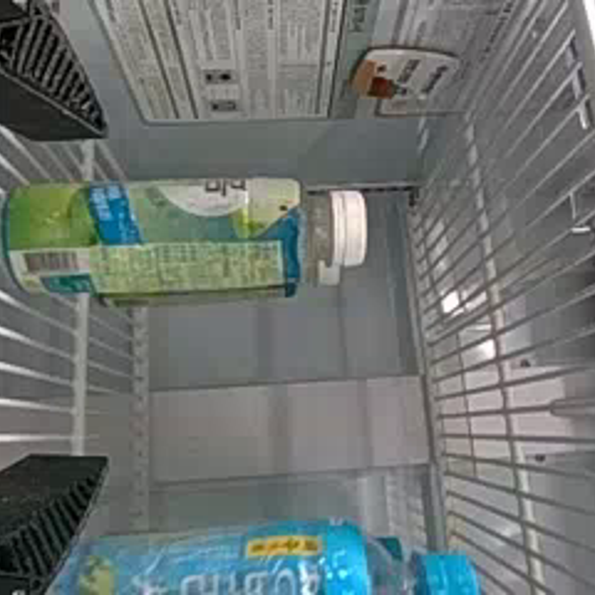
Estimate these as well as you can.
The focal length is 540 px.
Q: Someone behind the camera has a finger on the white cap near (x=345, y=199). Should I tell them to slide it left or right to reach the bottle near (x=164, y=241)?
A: Left.
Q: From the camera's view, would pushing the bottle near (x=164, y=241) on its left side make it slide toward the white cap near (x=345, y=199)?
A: Yes.
